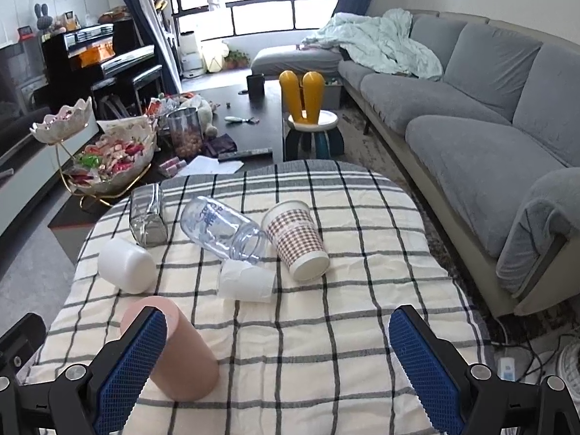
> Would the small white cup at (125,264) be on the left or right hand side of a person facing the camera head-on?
right
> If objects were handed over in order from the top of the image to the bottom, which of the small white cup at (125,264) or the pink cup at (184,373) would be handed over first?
the small white cup
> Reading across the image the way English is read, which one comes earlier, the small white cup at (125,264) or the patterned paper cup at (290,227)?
the small white cup
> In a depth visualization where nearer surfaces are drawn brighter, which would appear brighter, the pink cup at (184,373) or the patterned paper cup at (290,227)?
the pink cup
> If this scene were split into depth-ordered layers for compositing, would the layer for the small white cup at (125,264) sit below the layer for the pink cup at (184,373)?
yes
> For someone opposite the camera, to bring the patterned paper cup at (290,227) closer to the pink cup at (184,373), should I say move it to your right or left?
right
